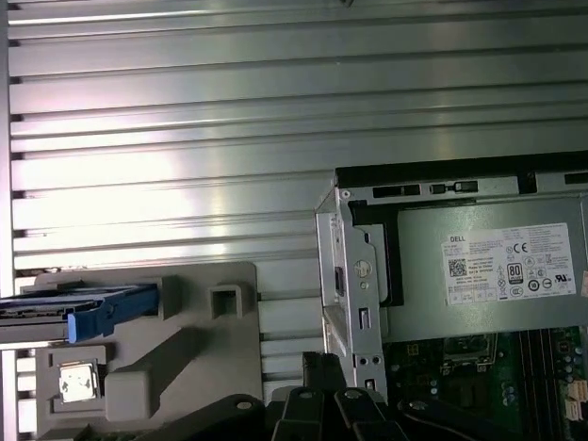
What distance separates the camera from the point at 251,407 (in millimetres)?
102

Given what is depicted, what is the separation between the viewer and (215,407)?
0.102 metres

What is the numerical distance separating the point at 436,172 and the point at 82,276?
33.9 centimetres

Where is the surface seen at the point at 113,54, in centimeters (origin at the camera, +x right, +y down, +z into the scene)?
(-18.9, -17.4, 39.0)

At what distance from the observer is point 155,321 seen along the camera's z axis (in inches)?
14.21

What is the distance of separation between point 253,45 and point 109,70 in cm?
15.2

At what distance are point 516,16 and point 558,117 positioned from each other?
0.117 metres

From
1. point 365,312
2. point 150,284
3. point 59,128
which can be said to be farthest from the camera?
point 59,128

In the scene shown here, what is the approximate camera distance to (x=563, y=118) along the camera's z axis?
38.9 cm

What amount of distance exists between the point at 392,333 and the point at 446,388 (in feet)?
0.606

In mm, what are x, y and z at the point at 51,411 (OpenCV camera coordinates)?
(-228, 179, 345)

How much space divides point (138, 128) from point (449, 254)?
32.2 cm

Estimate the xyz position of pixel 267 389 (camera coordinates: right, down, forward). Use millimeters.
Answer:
(-26, 167, 364)

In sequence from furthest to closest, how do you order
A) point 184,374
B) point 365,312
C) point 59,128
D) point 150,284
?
point 59,128 > point 184,374 > point 150,284 > point 365,312

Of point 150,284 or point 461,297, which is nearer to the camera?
point 461,297

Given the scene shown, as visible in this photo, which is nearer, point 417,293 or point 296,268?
point 417,293

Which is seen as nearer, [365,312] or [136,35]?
[365,312]

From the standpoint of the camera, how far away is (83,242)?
14.76 inches

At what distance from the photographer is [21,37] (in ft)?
1.281

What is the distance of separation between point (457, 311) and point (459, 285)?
0.050ft

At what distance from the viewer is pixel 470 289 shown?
0.216m

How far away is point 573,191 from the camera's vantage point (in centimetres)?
21.4

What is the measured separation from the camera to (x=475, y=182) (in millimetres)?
211
